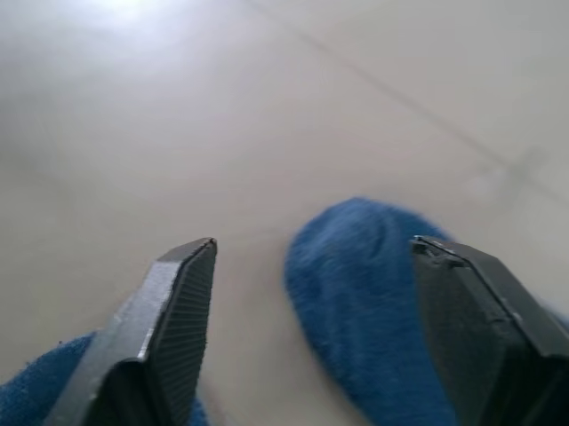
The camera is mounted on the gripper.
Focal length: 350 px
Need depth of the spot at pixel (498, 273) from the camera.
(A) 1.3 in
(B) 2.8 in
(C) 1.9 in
(B) 2.8 in
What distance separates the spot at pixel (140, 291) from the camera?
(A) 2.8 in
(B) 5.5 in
(A) 2.8 in
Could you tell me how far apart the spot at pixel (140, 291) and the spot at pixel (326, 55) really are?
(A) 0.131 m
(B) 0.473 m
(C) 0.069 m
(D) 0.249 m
(D) 0.249 m
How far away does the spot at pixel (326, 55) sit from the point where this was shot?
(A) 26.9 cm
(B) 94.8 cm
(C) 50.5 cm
(A) 26.9 cm
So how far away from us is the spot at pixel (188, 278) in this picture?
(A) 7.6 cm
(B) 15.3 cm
(A) 7.6 cm
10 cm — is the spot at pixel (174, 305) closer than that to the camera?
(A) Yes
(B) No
(A) Yes
